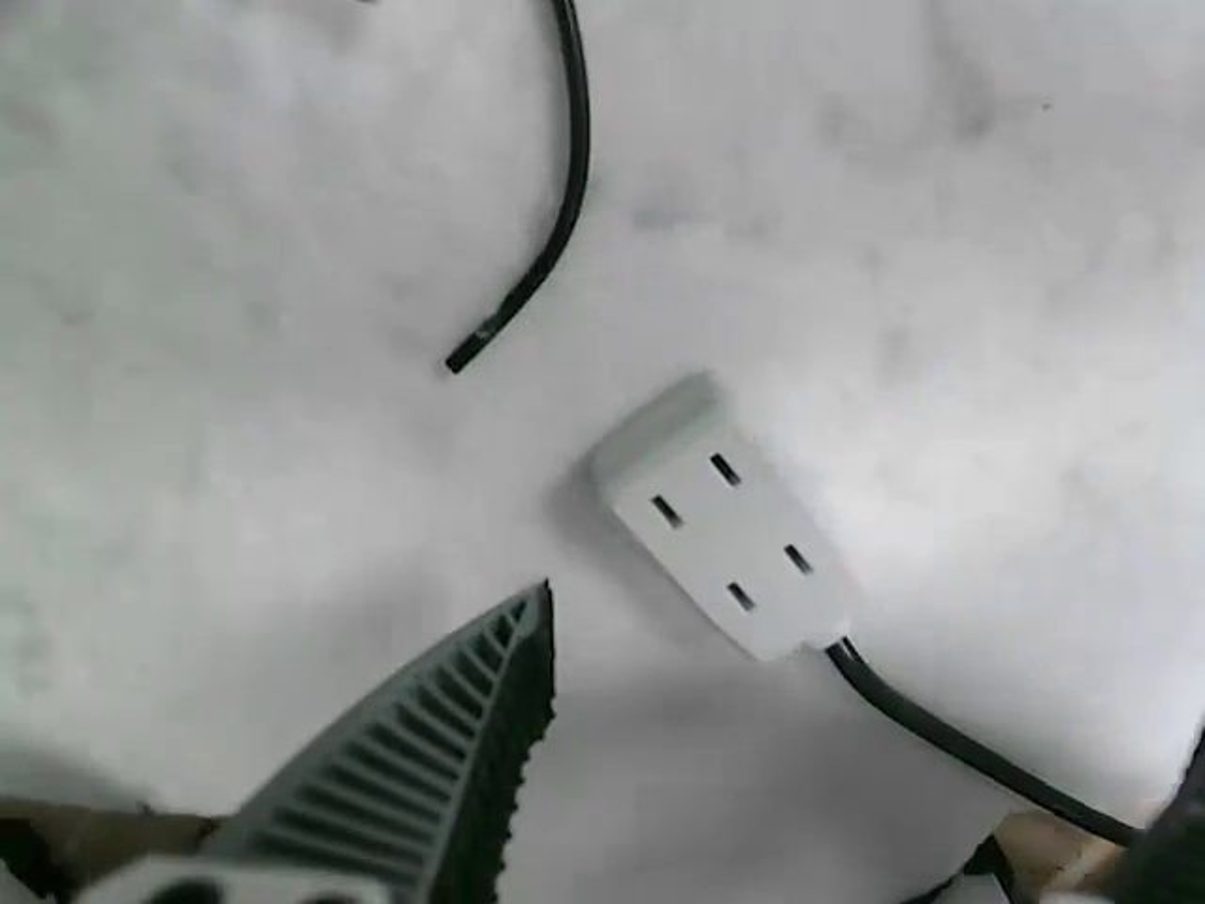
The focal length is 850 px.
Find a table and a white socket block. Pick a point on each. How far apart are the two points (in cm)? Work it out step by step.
Table: pixel (980, 226), depth ≈ 14.1 cm
White socket block: pixel (725, 518), depth ≈ 16.2 cm
Gap across the image ≈ 6.3 cm
Depth gap = 16.2 - 14.1 = 2.1 cm
Straight-line distance = sqrt(gap across the image^2 + depth gap^2) = sqrt(6.3^2 + 2.1^2) = 6.6 cm
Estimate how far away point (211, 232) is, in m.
0.140
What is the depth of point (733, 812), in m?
0.194
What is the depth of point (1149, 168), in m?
0.137
